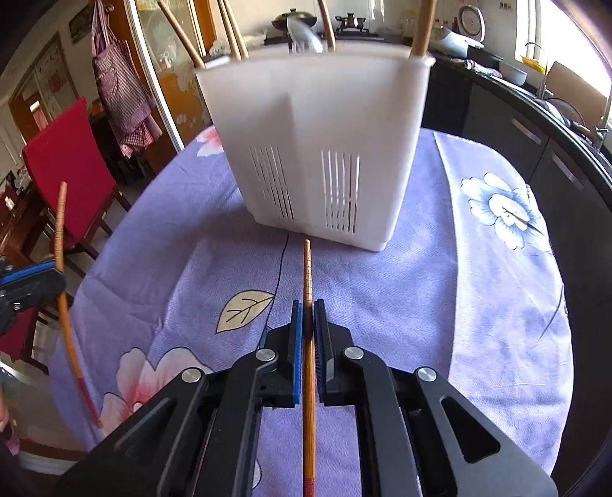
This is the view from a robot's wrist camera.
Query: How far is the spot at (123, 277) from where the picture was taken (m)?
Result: Depth: 0.216 m.
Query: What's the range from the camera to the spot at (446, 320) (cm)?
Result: 15.6 cm.
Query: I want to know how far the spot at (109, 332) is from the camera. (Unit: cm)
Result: Close to 17.6 cm.
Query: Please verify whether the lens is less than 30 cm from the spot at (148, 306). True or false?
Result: True
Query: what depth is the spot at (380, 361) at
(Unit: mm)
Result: Around 74 mm.
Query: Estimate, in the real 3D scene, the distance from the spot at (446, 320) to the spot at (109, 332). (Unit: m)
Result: Straight line: 0.323 m.
